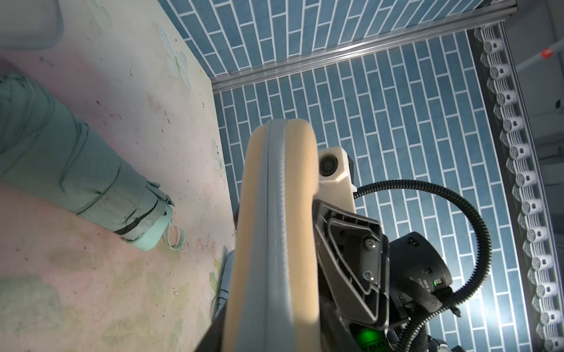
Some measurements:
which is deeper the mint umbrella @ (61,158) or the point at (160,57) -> the point at (160,57)
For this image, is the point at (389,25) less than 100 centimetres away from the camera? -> yes
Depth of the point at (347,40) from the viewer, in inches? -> about 24 inches
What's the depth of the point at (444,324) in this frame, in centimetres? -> about 61 centimetres
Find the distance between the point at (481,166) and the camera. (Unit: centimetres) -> about 61 centimetres
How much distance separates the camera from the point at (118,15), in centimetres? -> about 26 centimetres
